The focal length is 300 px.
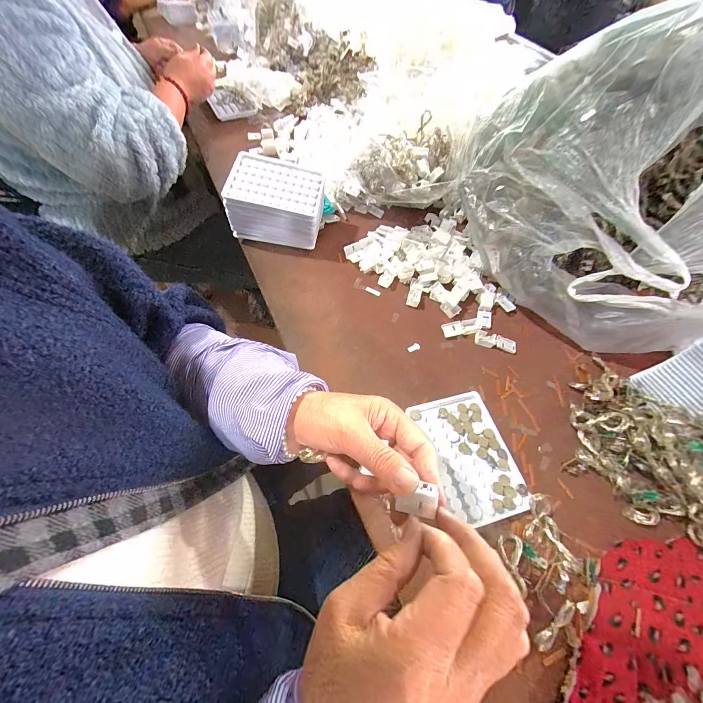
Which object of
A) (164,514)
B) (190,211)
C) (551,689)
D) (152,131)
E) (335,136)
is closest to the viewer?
(164,514)

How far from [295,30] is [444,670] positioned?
1.214 m

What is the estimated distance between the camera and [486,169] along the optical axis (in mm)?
398

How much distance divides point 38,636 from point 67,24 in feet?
2.441

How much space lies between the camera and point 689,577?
291 mm

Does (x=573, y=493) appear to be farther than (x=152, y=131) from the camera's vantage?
No

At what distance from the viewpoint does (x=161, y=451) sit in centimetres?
22.4

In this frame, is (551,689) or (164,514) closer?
(164,514)

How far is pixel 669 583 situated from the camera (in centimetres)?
28.7

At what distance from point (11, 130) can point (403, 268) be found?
24.55 inches

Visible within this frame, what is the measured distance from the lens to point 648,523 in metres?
0.314

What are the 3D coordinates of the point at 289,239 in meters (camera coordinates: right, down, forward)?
(-0.097, -0.176, 0.477)

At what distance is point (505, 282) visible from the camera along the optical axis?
1.437 ft

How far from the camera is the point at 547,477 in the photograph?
1.112 ft

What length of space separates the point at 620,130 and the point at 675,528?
1.446ft

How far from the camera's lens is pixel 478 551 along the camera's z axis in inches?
6.64

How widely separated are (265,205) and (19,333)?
1.061 ft

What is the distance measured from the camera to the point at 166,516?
22.7 centimetres

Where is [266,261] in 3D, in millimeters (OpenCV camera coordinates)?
(-136, -144, 486)

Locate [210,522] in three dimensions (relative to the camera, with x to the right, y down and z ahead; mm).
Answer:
(-129, 156, 278)

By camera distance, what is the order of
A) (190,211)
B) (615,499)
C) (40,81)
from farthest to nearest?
(190,211)
(40,81)
(615,499)

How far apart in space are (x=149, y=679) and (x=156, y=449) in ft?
0.411

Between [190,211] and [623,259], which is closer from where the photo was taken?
[623,259]
